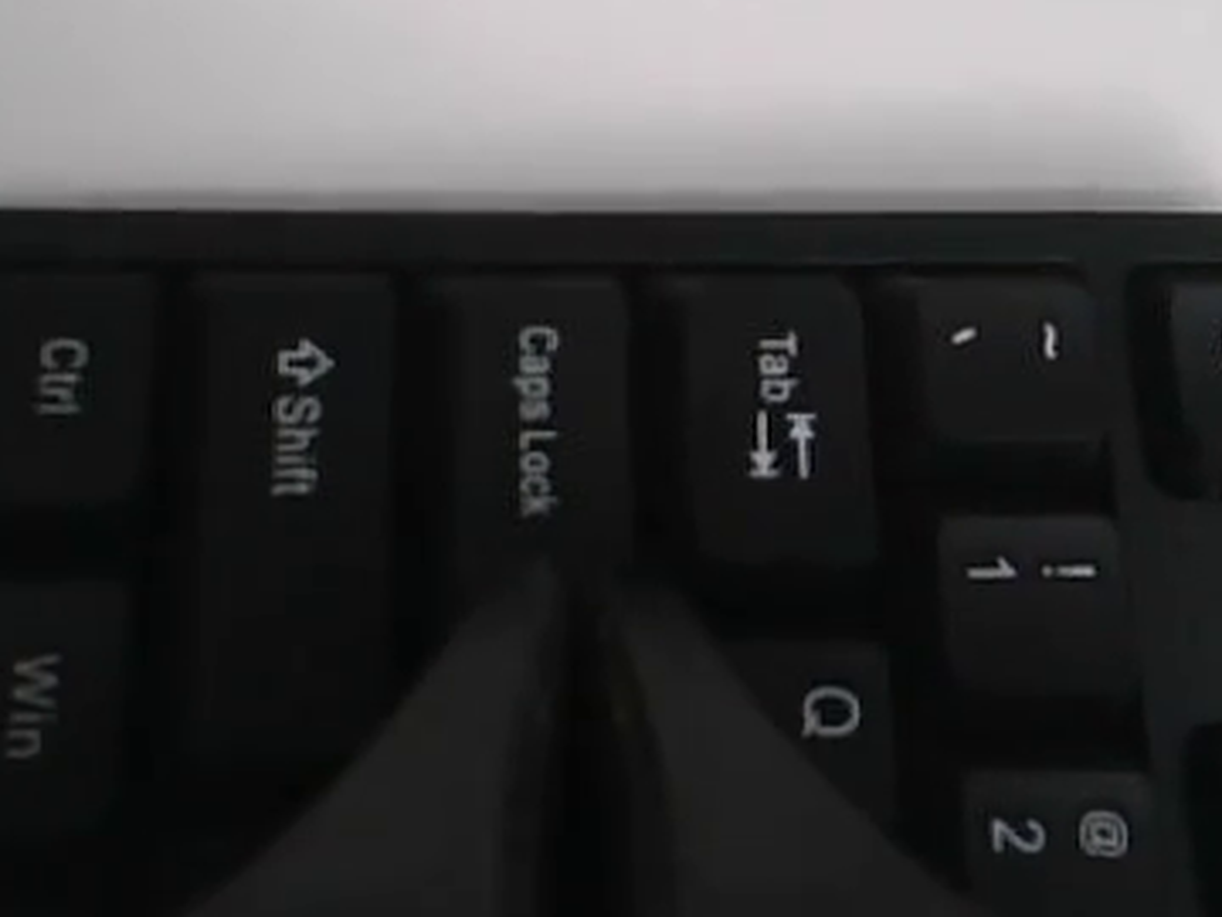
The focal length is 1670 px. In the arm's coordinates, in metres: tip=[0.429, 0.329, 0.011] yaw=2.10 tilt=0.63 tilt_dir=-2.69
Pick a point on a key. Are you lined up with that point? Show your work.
Key: at (290, 473)
Spot straight below the gripper: (551, 774)
Offset right in the image ≈ -0.022 m
Offset up in the image ≈ 0.022 m
Image right, in the arm's axes = (cos(yaw), sin(yaw)) = (cos(2.10), sin(2.10)) = (-0.505, 0.863)
Image up, in the arm's axes = (-sin(yaw), cos(yaw)) = (-0.863, -0.505)
Move = offset right * image right + offset up * image up = -0.022 * (-0.505, 0.863) + 0.022 * (-0.863, -0.505) = (-0.008, -0.030) m
New position = tip + move = (0.429, 0.329) + (-0.008, -0.030) = (0.421, 0.299) m
Distance to move = sqrt((-0.008)^2 + (-0.030)^2) = 0.031 m
Lined up (within 0.02 m)? 0.031 >= 0.02, so no
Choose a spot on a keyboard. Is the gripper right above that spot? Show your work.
Keyboard: at (1067, 524)
Spot straight below the gripper: (551, 774)
Offset right in the image ≈ 0.039 m
Offset up in the image ≈ 0.019 m
Image right, in the arm's axes = (cos(yaw), sin(yaw)) = (cos(2.10), sin(2.10)) = (-0.505, 0.863)
Image up, in the arm's axes = (-sin(yaw), cos(yaw)) = (-0.863, -0.505)
Move = offset right * image right + offset up * image up = 0.039 * (-0.505, 0.863) + 0.019 * (-0.863, -0.505) = (-0.036, 0.024) m
New position = tip + move = (0.429, 0.329) + (-0.036, 0.024) = (0.393, 0.353) m
Distance to move = sqrt((-0.036)^2 + 0.024^2) = 0.043 m
Lined up (within 0.02 m)? 0.043 >= 0.02, so no
